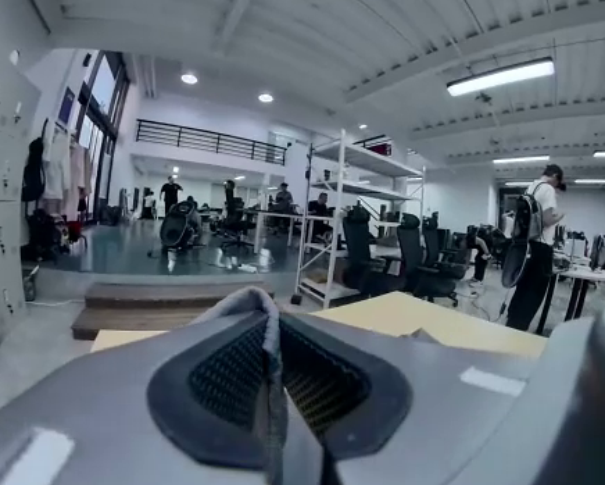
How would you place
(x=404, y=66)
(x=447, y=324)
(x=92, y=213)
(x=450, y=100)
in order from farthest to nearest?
(x=92, y=213), (x=450, y=100), (x=404, y=66), (x=447, y=324)

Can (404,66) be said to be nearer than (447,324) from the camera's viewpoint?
No

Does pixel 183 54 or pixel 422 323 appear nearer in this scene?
pixel 422 323

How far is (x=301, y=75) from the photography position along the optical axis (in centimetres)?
222.7

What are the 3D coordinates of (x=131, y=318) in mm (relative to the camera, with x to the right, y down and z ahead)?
(-1292, 645, 1283)

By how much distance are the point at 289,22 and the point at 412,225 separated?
2.51 meters

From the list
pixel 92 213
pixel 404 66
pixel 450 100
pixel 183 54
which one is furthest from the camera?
pixel 92 213

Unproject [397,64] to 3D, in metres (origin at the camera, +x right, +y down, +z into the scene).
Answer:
(1.218, -2.035, 1.899)

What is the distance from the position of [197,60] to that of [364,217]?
8.306ft

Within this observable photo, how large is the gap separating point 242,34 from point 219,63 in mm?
409

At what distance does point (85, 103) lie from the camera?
6.661 ft

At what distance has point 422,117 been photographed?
3109 mm

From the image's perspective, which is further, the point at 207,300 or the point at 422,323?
the point at 207,300

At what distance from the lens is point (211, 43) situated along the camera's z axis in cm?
146.8

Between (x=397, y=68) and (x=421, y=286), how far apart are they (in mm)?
2461

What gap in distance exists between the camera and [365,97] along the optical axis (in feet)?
8.00

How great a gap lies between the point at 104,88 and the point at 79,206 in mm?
3366

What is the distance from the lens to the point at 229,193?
328.9 cm

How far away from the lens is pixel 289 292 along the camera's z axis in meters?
2.68

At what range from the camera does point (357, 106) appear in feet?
9.42

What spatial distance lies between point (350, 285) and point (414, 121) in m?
3.30

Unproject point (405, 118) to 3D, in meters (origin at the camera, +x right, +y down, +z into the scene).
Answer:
(1.934, -2.139, 3.254)

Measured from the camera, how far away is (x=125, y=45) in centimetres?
108.2
